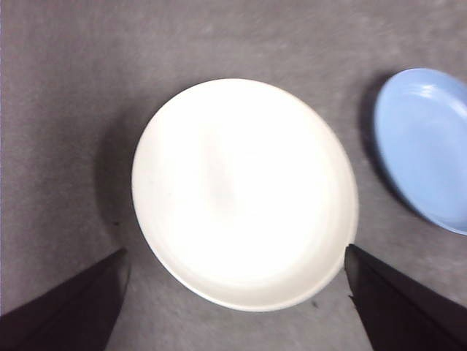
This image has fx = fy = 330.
What is the fingertip distance to the white plate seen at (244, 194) (cm)? Tell me briefly.
Answer: My estimate: 18.4 centimeters.
